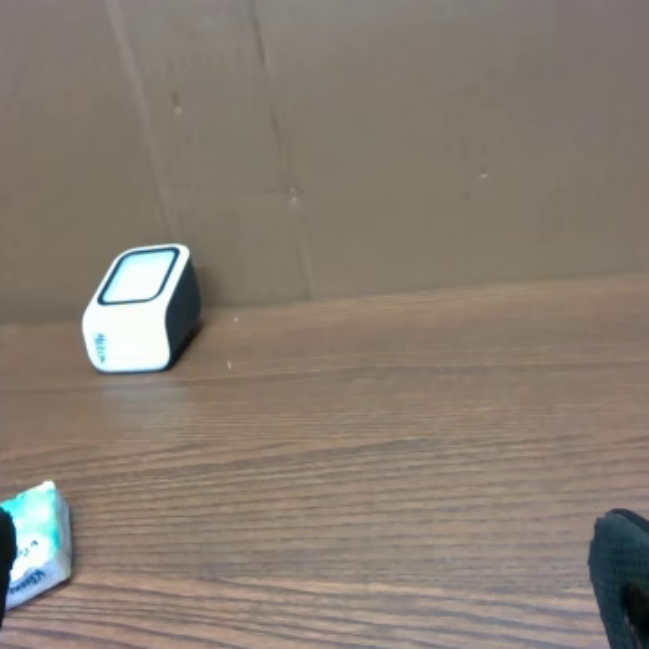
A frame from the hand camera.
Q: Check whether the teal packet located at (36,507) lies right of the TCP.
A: no
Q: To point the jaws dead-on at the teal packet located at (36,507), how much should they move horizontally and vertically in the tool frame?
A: left: 173 mm / down: 183 mm
